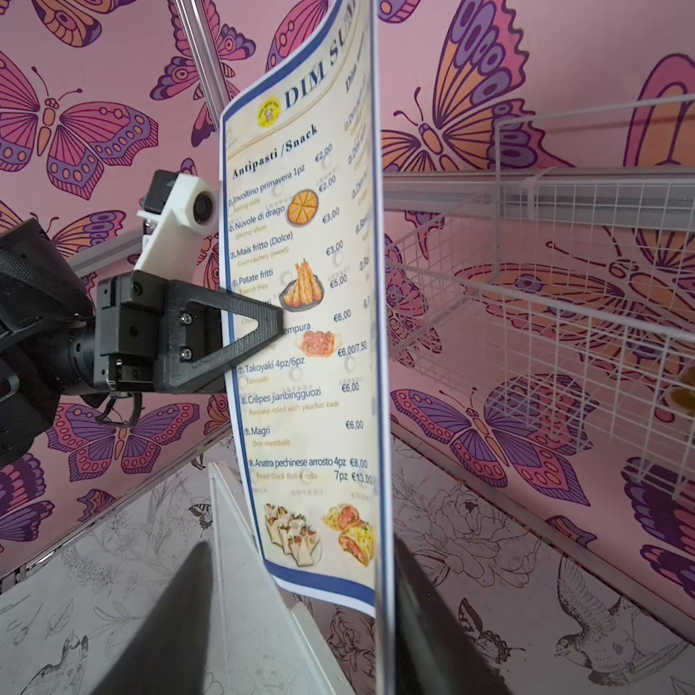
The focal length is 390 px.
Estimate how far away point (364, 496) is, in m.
0.176
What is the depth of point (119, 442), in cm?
78.0
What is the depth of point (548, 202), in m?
0.298
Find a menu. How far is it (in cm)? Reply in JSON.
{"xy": [300, 131], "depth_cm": 23.6}
